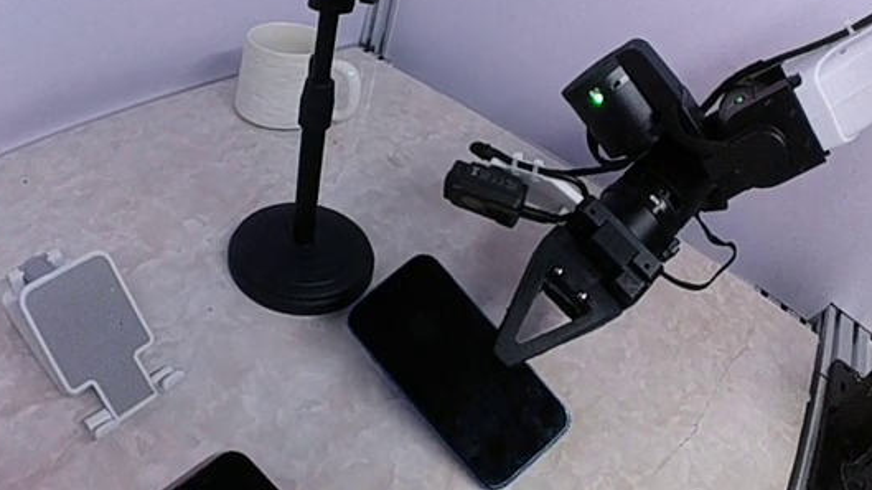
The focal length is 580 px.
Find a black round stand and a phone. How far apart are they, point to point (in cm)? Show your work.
Black round stand: at (318, 277), depth: about 41.5 cm
Phone: at (421, 327), depth: about 36.2 cm
Gap across the image: about 7.9 cm
Depth gap = 41.5 - 36.2 = 5.3 cm
Total distance = sqrt(gap across the image^2 + depth gap^2) = sqrt(7.9^2 + 5.3^2) = 9.5 cm
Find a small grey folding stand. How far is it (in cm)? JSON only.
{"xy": [73, 310], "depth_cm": 29.4}
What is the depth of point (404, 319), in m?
0.364
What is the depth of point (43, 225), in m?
0.402
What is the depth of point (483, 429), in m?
0.340
